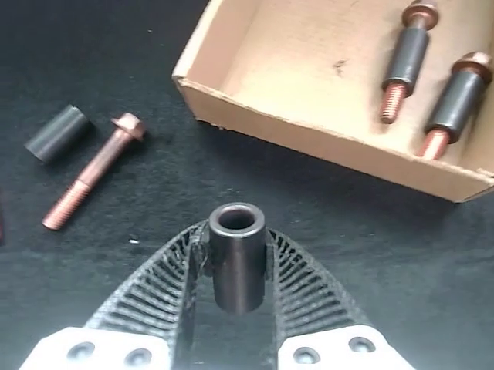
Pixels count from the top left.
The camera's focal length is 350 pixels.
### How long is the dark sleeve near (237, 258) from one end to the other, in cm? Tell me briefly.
Approximately 4.0 cm.

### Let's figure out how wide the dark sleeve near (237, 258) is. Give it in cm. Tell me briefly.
1.8 cm wide.

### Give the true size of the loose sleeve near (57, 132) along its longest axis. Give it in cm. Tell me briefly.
Roughly 3.4 cm.

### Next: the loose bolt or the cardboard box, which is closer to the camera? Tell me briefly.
Looks like the cardboard box.

